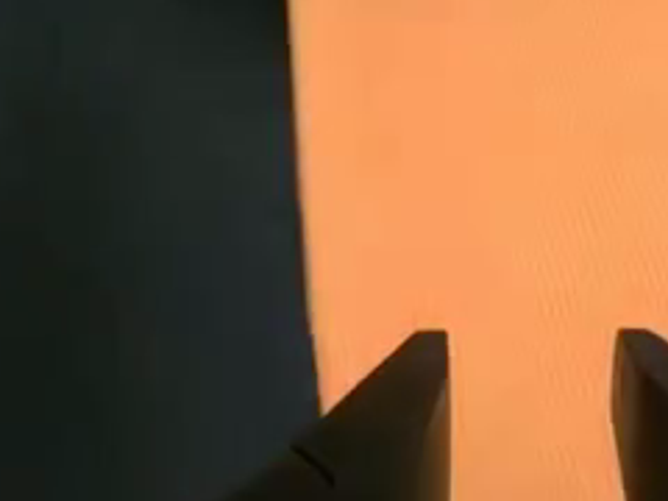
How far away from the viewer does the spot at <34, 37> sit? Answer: 11.6 inches
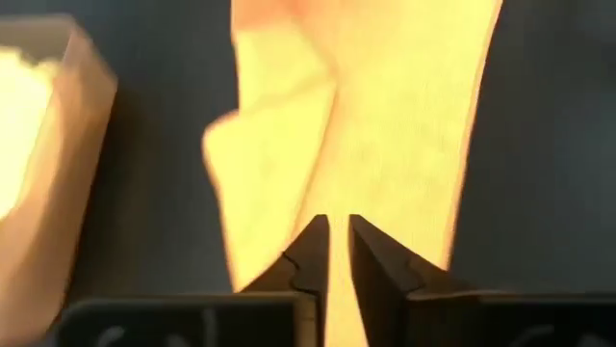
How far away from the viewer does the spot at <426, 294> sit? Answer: 2.2 inches
